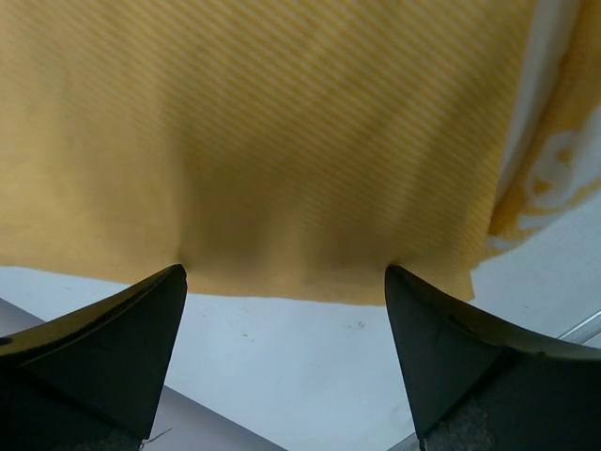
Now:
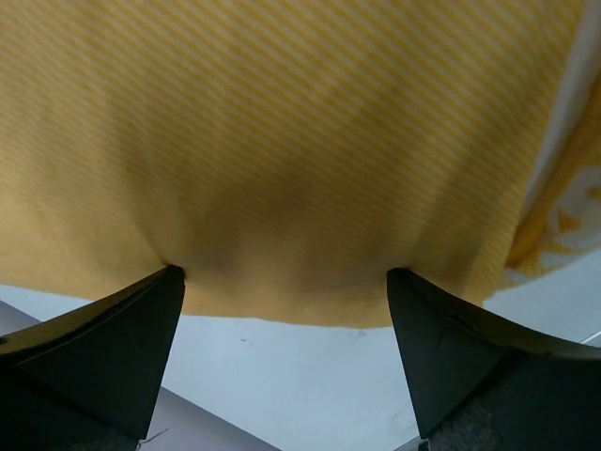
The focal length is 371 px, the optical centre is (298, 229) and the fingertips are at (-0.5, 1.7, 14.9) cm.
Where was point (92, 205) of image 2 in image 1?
[105, 174]
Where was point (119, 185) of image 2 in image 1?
[130, 153]
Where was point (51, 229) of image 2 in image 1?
[67, 201]
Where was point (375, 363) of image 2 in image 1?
[374, 356]
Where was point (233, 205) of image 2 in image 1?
[234, 167]
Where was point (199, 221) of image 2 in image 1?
[204, 186]
